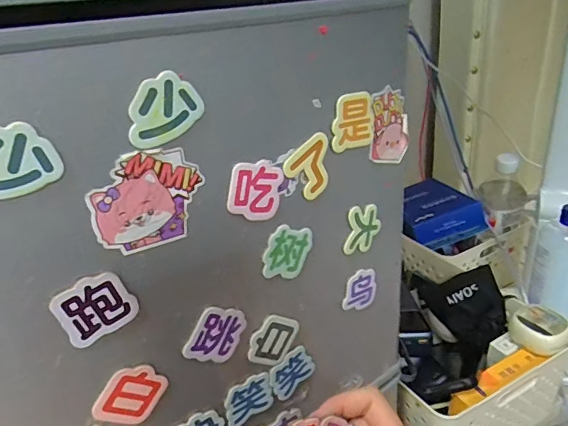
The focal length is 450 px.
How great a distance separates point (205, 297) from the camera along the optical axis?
251 millimetres

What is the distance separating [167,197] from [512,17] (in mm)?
1095

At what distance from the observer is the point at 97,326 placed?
218 millimetres

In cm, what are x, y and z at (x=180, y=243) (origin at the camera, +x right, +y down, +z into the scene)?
(-5.3, 1.6, 23.1)

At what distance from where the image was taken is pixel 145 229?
218 mm

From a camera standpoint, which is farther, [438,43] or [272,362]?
[438,43]

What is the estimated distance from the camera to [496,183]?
710 mm

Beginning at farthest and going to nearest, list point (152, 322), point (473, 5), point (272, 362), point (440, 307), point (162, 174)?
1. point (473, 5)
2. point (440, 307)
3. point (272, 362)
4. point (152, 322)
5. point (162, 174)

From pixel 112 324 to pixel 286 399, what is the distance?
147mm

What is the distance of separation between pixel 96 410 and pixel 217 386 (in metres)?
0.071

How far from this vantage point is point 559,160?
598 mm

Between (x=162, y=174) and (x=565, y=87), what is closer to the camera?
(x=162, y=174)

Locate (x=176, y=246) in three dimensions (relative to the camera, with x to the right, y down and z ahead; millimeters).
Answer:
(-55, 17, 230)

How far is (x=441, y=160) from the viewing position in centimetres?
101.1

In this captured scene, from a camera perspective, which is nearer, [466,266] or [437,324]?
[437,324]

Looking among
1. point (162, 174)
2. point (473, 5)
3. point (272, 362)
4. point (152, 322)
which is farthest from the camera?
point (473, 5)

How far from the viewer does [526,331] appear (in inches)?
18.85

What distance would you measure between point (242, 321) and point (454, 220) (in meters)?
0.509

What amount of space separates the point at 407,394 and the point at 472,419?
0.211 ft

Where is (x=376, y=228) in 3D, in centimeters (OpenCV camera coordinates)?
(6.5, 1.1, 31.5)

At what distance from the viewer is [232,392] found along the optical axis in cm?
28.4

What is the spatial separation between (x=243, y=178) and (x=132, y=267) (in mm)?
71

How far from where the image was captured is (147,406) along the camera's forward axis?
249 mm
